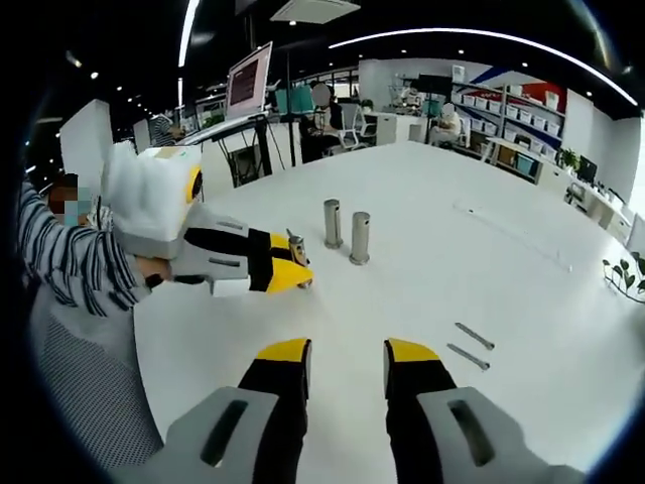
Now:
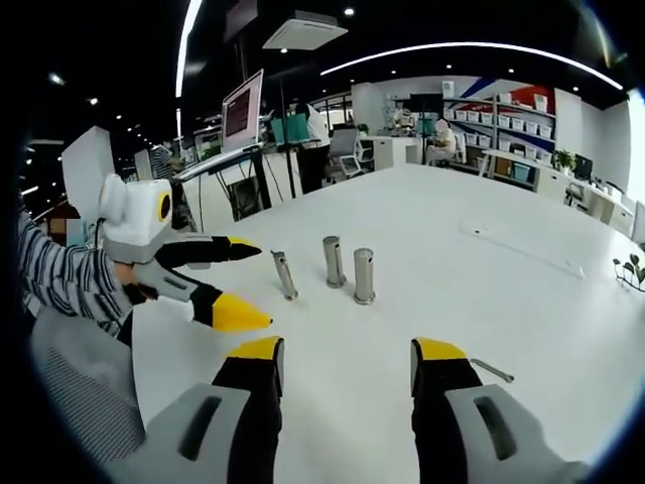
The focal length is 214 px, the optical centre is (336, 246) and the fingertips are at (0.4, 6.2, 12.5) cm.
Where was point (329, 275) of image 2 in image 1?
[327, 236]
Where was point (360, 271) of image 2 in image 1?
[356, 233]
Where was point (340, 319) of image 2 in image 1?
[335, 278]
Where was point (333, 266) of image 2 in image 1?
[331, 228]
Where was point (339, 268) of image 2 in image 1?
[337, 230]
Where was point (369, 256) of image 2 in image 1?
[366, 219]
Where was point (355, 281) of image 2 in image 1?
[352, 243]
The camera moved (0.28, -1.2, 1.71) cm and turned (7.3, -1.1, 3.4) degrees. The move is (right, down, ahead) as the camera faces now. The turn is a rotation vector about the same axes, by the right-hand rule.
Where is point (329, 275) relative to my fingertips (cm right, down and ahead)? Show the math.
Same point in image 1: (327, 236)
Lens distortion: too large to triangulate
Depth ≈ 26.8 cm
Right of the camera = (x - centre x) * depth / focal length = (329 - 336) * 26.8 / 214 = -0.9 cm
Down from the camera = (y - centre y) * depth / focal length = (275 - 246) * 26.8 / 214 = 3.6 cm
From the fingertips = (right, down, depth) - fingertips = (-0.9, 3.6, 26.8) - (0.4, 6.2, 12.5) = (-1.3, -2.6, 14.3) cm
Between the fingers? no
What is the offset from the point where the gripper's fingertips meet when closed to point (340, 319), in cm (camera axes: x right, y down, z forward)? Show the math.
Same point in image 1: (335, 278)
Lens distortion: too large to triangulate
Depth ≈ 22.4 cm
Right of the camera ≈ 0.4 cm
Down from the camera ≈ 7.9 cm
From the fingertips = (right, down, depth) - fingertips = (0.4, 7.9, 22.4) - (0.4, 6.2, 12.5) = (0.0, 1.7, 9.9) cm
Between the fingers? no
